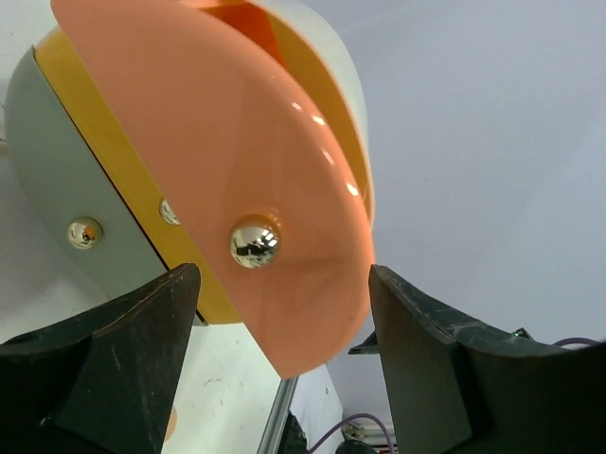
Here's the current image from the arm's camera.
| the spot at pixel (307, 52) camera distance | 0.196 meters |
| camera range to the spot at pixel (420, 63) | 0.523 meters |
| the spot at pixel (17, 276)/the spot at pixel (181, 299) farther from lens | The spot at pixel (17, 276) |
